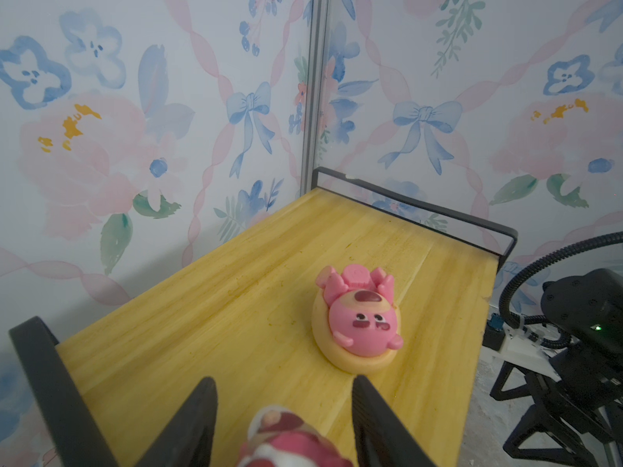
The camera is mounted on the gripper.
Input: Between the surface at (101, 267) and the surface at (347, 380), which is further from where the shot was taken?
Output: surface at (101, 267)
Input: Is the surface at (51, 232) in excess of 0.5 m from the lens?
Output: No.
Input: Tell me which of the surface at (545, 366) and the surface at (155, 269) is more distant from the lens.
Output: surface at (155, 269)
Input: Give the depth of the surface at (527, 297) relative to the camera. Report lengths in meters.
Output: 0.727
Input: Distance of the surface at (379, 380) from the lens (meters)?
Output: 0.150
Input: What's the as-the-crow-flies distance from the surface at (527, 297) to the surface at (101, 267) (meters)?
Output: 0.939
Input: How far apart, point to point, are the surface at (347, 380) and the surface at (51, 232) (meters)?
Output: 0.377
